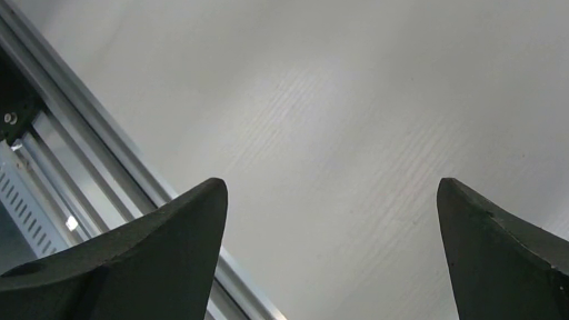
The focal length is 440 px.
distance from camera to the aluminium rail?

Roughly 43.8 centimetres.

